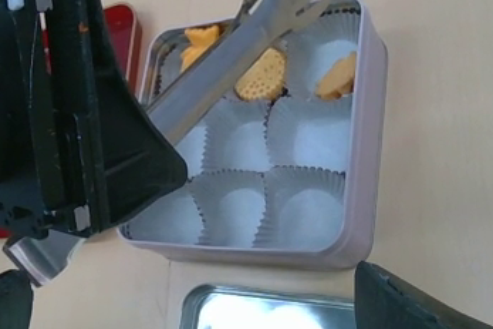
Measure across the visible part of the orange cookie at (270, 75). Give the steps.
Physical span ≈ 4.3 cm
Edges: (248, 100), (285, 59)
Span in the image = √((285 − 248)² + (100 − 59)²) = 55 px
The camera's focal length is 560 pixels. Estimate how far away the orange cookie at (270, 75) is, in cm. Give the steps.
Distance = focal length × physical span / span in the image = 560 × 4.3 / 55 = 43.8 cm
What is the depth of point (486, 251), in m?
0.34
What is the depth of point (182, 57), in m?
0.47
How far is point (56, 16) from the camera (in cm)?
20.5
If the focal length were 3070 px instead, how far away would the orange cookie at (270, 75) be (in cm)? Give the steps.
Distance = focal length × physical span / span in the image = 3070 × 4.3 / 55 = 240.0 cm
